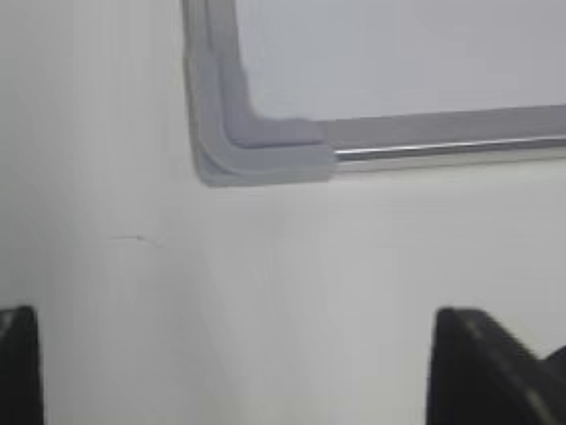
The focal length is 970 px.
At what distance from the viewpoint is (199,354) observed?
330mm

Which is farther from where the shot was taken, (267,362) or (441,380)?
(267,362)

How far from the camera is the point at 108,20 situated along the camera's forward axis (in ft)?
1.16

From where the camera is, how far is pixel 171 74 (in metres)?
0.35

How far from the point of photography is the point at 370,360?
33.5cm

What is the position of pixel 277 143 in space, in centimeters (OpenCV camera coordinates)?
(-0.2, -2.4, 34.7)

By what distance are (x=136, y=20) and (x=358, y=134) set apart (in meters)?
0.09

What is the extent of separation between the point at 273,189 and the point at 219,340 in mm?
55

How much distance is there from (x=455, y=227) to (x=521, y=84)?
60mm

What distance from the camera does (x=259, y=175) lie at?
343mm

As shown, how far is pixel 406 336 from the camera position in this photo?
1.110 feet

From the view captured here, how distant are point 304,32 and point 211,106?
0.05 m

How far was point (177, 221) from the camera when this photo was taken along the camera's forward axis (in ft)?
1.11

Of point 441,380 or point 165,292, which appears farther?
point 165,292

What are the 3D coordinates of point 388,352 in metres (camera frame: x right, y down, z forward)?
(0.035, 0.046, 0.336)

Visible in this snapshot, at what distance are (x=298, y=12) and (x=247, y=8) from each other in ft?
0.06

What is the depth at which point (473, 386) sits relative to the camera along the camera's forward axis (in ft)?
0.34

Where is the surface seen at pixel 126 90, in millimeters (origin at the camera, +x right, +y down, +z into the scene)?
(-57, -44, 347)

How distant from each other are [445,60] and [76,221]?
0.15 m

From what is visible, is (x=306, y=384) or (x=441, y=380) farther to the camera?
(x=306, y=384)

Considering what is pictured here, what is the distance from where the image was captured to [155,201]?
0.34m
